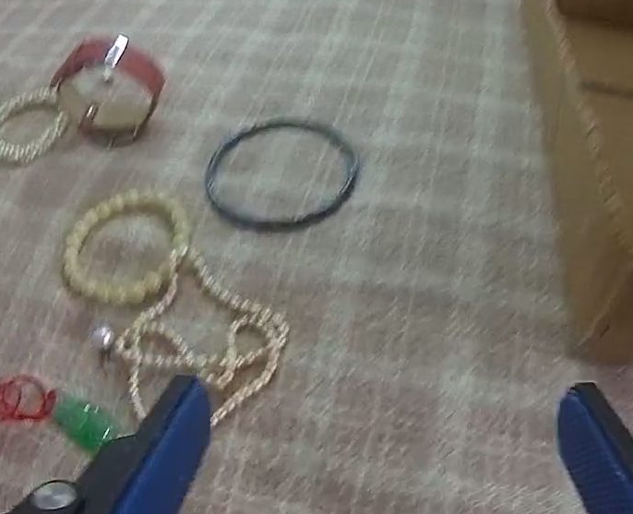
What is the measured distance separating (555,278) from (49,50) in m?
0.352

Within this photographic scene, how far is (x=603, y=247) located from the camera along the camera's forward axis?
169 mm

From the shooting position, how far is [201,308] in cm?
22.9

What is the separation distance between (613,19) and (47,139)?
1.198ft

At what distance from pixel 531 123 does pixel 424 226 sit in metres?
0.093

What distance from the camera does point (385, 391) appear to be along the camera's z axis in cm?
20.3

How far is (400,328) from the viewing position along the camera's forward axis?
217 mm

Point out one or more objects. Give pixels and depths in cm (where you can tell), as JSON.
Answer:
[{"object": "cream bead bracelet", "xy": [126, 245]}, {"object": "cardboard box", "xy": [606, 181], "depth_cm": 16.7}, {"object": "beaded strand", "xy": [209, 335]}]

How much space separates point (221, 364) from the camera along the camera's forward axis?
8.40 inches

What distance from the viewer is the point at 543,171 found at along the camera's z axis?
257 millimetres

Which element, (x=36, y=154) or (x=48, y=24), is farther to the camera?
(x=48, y=24)

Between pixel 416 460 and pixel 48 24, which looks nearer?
pixel 416 460

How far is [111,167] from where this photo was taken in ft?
0.915

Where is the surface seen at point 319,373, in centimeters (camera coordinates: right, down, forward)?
(0.1, 4.3, 20.9)

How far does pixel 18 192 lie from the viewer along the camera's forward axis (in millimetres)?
275

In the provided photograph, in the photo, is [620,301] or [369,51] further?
[369,51]

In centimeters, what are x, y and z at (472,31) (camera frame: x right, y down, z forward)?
(9.7, -14.3, 33.0)

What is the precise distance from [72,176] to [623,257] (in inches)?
10.13
